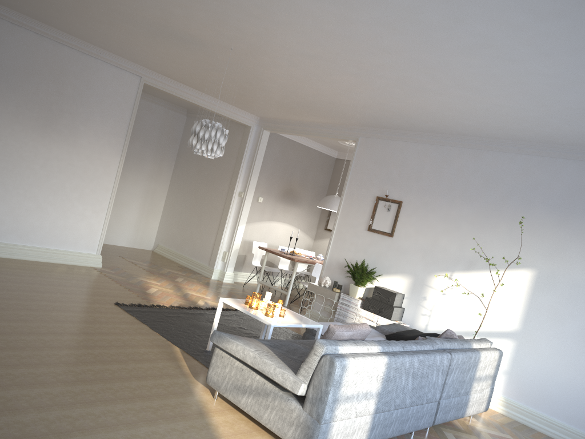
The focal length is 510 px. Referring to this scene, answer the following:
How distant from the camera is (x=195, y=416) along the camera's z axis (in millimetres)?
3269

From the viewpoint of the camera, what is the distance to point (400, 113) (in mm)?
5586

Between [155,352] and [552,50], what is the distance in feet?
12.0

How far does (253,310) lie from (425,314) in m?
2.38

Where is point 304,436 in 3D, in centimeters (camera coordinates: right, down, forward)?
(7, 122, 295)

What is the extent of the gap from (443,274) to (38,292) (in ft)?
14.3

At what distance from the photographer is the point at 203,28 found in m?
4.45

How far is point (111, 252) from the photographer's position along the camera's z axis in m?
8.43

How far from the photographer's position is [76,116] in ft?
21.0

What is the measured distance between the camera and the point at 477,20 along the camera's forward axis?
294 centimetres

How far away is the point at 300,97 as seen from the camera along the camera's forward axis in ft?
20.0

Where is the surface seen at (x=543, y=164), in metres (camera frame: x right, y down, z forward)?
(2.62, -0.66, 5.29)

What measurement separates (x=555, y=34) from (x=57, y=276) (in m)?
5.46

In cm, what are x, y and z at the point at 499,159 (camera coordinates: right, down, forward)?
(229, -75, 561)

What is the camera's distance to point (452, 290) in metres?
5.74

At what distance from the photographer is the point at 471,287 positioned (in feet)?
18.4

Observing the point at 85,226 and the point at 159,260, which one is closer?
the point at 85,226

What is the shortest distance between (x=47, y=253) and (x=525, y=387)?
578cm

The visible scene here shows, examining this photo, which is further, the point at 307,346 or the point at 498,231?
the point at 498,231

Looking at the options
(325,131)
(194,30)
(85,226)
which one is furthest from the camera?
(325,131)

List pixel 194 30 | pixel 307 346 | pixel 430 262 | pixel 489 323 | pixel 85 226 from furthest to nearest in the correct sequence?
1. pixel 85 226
2. pixel 430 262
3. pixel 489 323
4. pixel 194 30
5. pixel 307 346

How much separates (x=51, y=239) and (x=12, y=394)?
12.9 ft

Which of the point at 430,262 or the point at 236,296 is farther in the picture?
the point at 236,296
